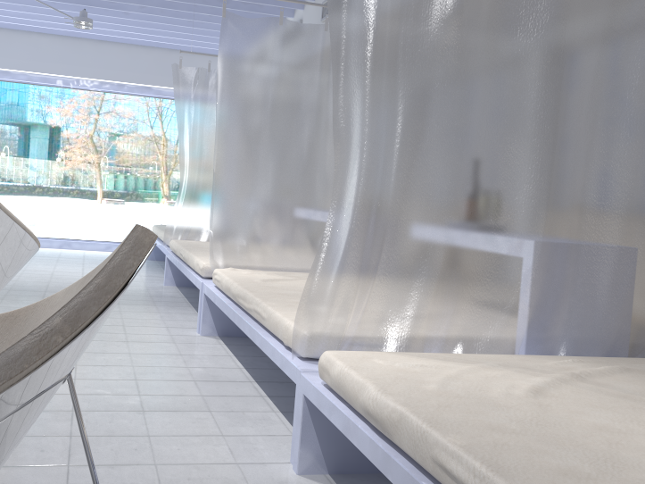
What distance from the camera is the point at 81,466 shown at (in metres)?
2.31

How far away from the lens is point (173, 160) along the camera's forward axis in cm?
1113

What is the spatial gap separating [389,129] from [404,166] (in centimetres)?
13

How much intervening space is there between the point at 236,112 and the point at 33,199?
702 centimetres

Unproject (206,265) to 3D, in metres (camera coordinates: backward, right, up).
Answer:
(-4.69, -0.69, -0.14)

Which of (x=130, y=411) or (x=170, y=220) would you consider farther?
(x=170, y=220)

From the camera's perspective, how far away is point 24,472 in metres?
2.23

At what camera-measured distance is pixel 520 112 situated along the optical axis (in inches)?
102

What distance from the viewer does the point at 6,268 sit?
372cm

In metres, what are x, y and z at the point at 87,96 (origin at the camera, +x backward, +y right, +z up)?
(-10.74, -3.22, 1.99)

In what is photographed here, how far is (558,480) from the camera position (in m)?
1.33

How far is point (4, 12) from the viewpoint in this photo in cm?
806

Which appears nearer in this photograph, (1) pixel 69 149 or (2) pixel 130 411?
(2) pixel 130 411

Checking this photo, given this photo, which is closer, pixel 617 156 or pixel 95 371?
pixel 617 156

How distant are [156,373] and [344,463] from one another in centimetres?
135

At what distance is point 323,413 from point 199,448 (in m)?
0.58

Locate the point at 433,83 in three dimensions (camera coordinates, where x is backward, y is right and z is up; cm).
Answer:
(-249, 35, 50)

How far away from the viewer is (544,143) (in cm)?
258

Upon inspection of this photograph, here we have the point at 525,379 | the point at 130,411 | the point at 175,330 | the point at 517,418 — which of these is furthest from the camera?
the point at 175,330

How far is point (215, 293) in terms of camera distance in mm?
4118

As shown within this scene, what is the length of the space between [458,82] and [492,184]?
14.0 inches

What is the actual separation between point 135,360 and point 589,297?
2.10m

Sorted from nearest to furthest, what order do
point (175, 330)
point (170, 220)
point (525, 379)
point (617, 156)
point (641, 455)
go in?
point (641, 455) → point (525, 379) → point (617, 156) → point (175, 330) → point (170, 220)
